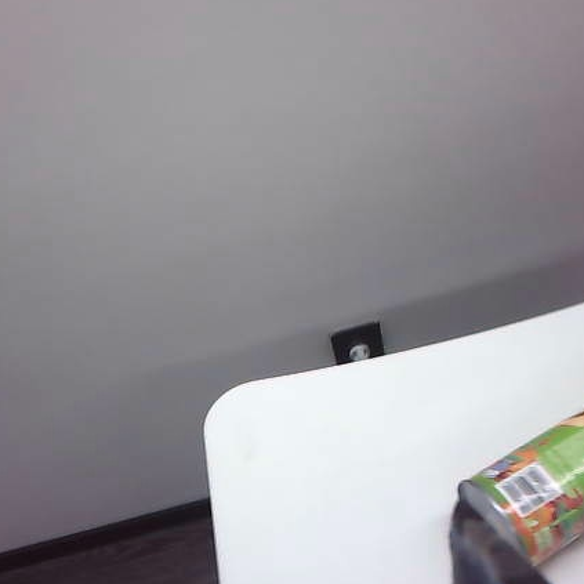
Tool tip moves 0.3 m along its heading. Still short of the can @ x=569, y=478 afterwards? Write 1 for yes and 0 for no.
0
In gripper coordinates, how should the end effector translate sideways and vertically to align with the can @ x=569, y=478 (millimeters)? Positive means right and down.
(205, 236)
